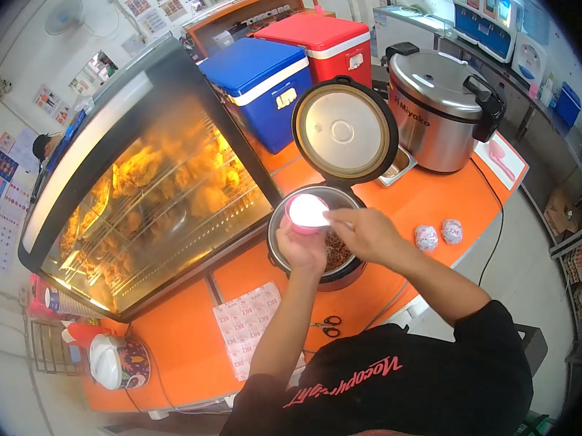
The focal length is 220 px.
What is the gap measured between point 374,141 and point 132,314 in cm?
104.1

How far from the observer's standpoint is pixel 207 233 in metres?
0.713

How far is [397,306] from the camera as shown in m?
0.587

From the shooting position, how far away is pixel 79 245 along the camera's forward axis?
0.500 metres

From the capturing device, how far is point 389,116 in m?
0.408

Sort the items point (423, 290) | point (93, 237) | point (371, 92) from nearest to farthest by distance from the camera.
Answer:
point (423, 290) < point (371, 92) < point (93, 237)

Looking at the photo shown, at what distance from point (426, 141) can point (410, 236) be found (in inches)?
14.37

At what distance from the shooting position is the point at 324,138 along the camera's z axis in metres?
0.540

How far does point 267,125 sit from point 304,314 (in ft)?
2.194

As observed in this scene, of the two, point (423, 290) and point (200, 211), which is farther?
point (200, 211)

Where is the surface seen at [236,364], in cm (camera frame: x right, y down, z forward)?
(-17.7, 49.8, 62.2)

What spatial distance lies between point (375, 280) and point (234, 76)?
0.829 metres

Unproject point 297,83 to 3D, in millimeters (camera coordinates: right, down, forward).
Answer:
(31, -480, 695)

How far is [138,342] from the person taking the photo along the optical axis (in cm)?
69.8

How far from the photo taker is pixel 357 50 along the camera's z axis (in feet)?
2.229

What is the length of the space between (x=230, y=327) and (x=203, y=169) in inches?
20.68

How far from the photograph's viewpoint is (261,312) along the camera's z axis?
0.690 meters

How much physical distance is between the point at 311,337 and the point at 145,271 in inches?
26.13

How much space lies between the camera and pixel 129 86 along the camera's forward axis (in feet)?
1.016

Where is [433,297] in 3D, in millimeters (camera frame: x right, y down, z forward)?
(237, 128, 296)

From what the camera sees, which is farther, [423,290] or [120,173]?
[120,173]

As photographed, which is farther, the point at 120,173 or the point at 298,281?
the point at 120,173

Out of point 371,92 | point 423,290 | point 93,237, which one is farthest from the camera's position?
point 93,237
